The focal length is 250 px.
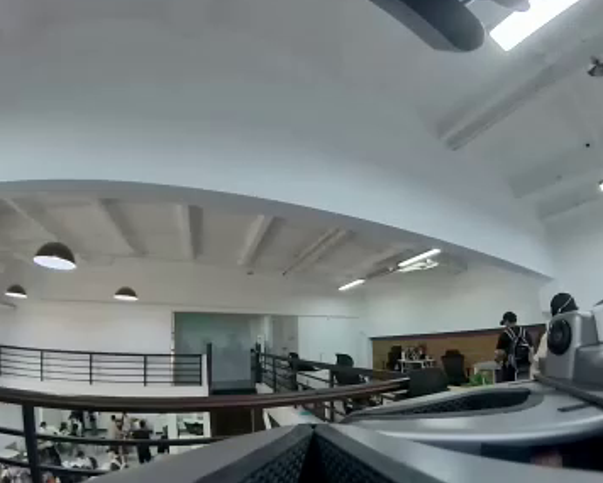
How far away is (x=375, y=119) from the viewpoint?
2168 millimetres

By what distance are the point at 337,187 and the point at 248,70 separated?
1.172 metres

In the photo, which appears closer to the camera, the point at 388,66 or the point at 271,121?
the point at 271,121

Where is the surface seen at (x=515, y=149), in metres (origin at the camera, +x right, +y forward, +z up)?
(2.479, 2.499, 1.219)

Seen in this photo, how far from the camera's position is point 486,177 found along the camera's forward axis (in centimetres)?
261.3

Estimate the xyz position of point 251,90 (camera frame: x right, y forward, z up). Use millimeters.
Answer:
(-363, 1808, 1111)

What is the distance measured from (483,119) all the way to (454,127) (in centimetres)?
31.8

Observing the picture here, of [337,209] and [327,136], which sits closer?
[337,209]

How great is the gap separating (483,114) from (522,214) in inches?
57.06

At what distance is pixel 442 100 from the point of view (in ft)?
7.560

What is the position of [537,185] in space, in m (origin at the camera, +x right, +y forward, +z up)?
(3.272, 2.862, 0.972)

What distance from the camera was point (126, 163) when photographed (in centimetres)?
129.8

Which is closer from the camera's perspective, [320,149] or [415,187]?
[320,149]

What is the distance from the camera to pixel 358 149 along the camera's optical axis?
1.954 meters

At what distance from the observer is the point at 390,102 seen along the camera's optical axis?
2328 millimetres

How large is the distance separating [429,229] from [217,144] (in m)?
1.629

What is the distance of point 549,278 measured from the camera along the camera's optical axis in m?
2.696

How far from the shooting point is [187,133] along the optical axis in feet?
4.924

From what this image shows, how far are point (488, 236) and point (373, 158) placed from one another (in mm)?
1440

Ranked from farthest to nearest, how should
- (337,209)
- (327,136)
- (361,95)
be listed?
(361,95) → (327,136) → (337,209)

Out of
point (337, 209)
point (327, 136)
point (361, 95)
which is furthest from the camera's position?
point (361, 95)

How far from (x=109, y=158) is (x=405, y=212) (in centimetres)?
196.6

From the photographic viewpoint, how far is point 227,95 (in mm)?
1722
